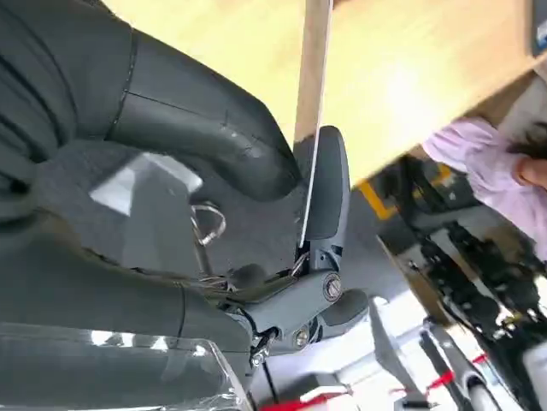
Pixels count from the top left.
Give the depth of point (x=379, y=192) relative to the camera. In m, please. 2.093 m
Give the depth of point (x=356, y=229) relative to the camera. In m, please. 2.344 m
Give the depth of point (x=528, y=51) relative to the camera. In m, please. 0.527 m
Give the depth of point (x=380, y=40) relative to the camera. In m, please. 0.425 m
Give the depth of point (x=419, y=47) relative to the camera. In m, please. 0.453 m
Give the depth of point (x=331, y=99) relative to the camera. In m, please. 0.467 m
